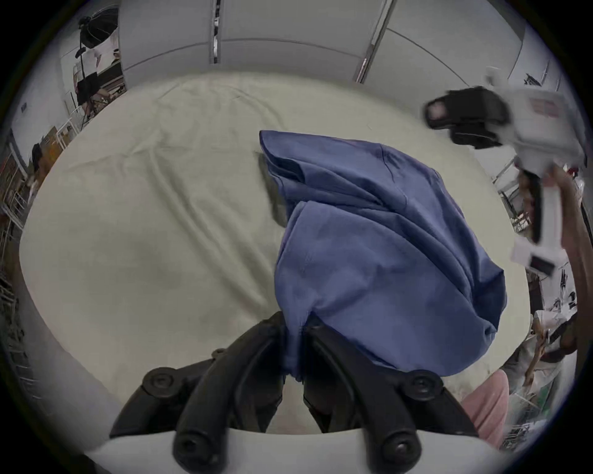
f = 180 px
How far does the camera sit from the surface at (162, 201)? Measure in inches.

6.6 inches

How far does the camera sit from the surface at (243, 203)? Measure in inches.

7.3 inches

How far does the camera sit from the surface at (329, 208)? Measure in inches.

6.5 inches

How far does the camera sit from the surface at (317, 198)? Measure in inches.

7.1 inches

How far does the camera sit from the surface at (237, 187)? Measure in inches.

7.6 inches

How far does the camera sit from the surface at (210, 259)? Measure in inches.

6.1 inches

